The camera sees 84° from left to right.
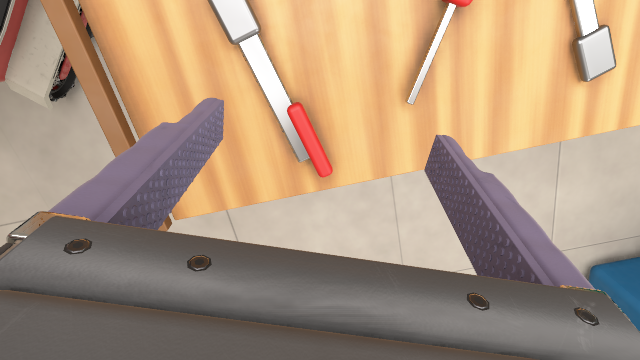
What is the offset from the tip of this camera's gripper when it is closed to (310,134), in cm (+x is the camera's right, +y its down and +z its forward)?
(-1.5, -2.3, 17.2)

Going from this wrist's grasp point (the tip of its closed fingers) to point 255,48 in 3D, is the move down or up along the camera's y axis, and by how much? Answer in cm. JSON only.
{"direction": "up", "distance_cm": 10.4}

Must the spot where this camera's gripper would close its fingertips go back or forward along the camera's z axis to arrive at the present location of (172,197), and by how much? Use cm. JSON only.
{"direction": "back", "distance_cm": 6.6}

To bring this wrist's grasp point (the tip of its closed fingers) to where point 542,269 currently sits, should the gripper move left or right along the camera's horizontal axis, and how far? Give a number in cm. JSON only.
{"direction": "right", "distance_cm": 6.2}

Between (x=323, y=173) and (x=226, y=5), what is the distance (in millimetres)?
192

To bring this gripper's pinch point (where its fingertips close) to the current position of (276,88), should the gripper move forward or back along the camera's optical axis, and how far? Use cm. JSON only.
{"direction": "forward", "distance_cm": 16.0}

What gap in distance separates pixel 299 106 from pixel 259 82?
0.05 metres

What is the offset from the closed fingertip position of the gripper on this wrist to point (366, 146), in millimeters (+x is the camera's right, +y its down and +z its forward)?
(49, -13, 202)

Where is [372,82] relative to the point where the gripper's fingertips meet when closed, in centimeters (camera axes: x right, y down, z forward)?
(5.1, -7.9, 17.2)

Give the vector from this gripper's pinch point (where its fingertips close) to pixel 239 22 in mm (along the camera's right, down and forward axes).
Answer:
(-81, -124, 129)

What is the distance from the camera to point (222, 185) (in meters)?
0.42

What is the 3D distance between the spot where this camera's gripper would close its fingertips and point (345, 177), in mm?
219

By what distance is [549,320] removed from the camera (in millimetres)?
73

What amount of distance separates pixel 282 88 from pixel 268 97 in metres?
0.02

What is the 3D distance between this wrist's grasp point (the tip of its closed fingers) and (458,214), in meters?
0.09

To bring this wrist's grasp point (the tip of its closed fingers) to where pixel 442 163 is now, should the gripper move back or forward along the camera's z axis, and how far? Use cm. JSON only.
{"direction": "back", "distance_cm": 2.1}

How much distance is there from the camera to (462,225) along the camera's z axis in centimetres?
15.3

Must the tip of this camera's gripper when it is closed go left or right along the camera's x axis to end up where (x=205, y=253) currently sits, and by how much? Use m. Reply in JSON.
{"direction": "left", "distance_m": 0.029}

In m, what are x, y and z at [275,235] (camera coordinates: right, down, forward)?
(-0.168, 0.209, 1.334)

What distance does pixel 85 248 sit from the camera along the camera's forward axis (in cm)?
7.0
